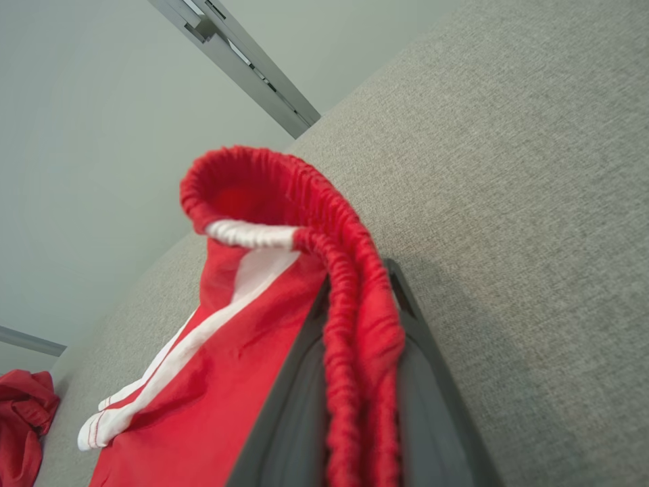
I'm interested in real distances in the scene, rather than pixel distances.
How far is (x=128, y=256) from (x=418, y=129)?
0.745 metres

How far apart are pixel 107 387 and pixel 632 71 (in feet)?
1.435

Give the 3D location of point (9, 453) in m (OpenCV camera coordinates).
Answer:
(-0.321, 0.213, 0.343)

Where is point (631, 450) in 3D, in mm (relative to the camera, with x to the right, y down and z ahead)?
(86, 58, 83)

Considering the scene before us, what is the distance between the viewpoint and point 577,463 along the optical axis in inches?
3.55

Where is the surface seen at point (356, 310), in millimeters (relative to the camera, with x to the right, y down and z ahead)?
(8, 16, 81)

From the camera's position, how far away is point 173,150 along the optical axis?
24.47 inches

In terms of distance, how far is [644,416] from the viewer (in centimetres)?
8.4

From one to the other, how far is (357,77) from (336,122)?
1.120ft

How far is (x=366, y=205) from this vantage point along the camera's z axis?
7.93 inches

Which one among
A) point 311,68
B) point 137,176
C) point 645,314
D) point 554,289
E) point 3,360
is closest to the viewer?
point 645,314

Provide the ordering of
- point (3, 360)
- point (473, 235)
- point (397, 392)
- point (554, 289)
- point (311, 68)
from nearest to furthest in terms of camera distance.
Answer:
1. point (397, 392)
2. point (554, 289)
3. point (473, 235)
4. point (311, 68)
5. point (3, 360)

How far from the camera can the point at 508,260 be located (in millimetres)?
131

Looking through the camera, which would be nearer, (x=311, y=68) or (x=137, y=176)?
(x=311, y=68)

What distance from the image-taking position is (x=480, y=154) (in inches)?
6.55

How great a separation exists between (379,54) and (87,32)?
44.2 centimetres

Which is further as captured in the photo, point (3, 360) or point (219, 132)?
point (3, 360)

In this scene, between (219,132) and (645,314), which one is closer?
(645,314)

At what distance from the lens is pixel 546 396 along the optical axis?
102mm

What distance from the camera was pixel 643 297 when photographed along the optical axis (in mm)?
96

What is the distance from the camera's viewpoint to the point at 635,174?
11.3cm

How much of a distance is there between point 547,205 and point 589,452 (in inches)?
3.52

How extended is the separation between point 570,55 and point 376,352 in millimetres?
193
